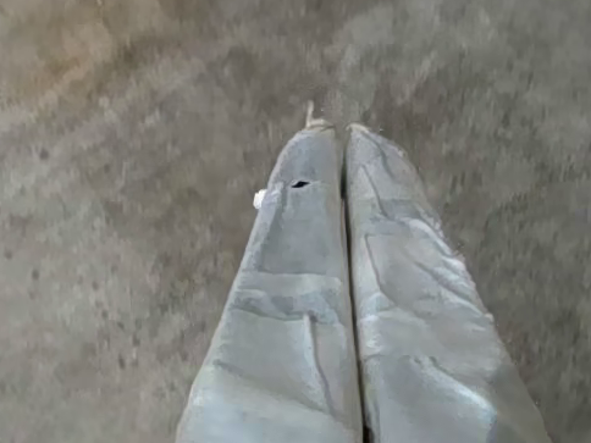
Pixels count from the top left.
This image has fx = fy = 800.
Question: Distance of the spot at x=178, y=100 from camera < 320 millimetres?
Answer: no

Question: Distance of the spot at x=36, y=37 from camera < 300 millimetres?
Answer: no

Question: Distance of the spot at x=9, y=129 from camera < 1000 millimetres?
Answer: yes

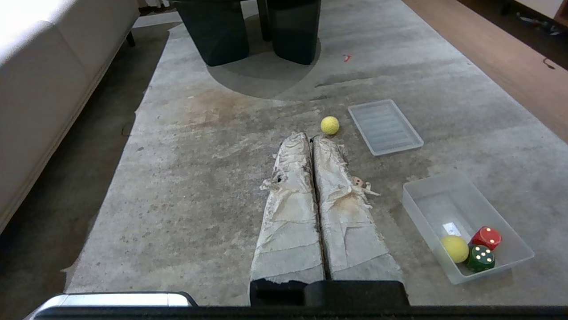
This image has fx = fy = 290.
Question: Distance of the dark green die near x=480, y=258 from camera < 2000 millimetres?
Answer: yes

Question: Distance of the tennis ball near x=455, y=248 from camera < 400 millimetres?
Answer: no

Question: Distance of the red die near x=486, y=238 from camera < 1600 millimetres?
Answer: yes

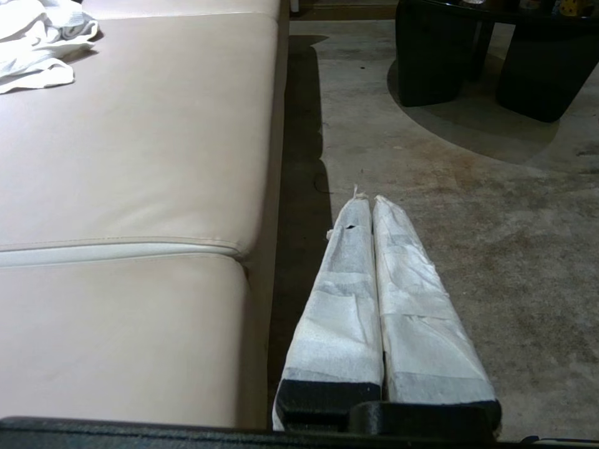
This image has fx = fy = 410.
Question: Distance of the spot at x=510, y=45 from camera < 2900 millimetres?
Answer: yes

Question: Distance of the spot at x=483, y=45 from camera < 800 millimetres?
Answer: no

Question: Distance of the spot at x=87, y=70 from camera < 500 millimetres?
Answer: no

